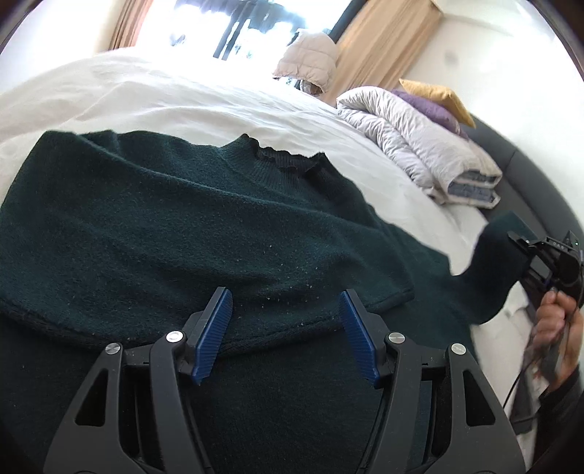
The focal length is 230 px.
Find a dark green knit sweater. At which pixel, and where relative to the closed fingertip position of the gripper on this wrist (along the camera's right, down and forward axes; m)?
[175, 233], offset (-0.075, -0.037, 0.007)

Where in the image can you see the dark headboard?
(529,182)

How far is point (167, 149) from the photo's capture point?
178 mm

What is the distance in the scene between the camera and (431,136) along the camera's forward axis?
81.5 centimetres

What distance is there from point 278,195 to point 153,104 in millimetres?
257

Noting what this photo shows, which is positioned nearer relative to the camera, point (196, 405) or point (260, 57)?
point (196, 405)

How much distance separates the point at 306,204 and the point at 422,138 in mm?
967

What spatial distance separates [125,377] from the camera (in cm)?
5.1

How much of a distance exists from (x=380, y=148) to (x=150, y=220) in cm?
124.1

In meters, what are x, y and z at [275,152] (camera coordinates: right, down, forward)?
(-0.017, -0.110, 0.277)

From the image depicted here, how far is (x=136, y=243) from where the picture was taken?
0.117 metres

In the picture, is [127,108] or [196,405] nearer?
[196,405]

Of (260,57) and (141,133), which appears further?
(260,57)

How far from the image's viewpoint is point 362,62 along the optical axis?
1.750 m

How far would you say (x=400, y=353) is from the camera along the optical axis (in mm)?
63

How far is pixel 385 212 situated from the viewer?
38.9cm

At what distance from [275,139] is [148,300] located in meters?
0.328

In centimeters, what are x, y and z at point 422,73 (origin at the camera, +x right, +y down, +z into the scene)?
(153.9, -187.6, 171.5)

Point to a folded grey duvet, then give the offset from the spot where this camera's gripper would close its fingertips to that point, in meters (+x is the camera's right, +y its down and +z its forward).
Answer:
[420, 146], offset (0.624, -0.462, 0.738)

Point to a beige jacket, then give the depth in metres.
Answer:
(307, 58), 1.622 metres

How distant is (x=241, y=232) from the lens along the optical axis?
164mm

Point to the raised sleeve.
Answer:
(493,270)

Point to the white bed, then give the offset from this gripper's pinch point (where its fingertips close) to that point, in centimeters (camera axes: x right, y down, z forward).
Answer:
[153, 98], offset (-22.3, -26.3, 13.9)
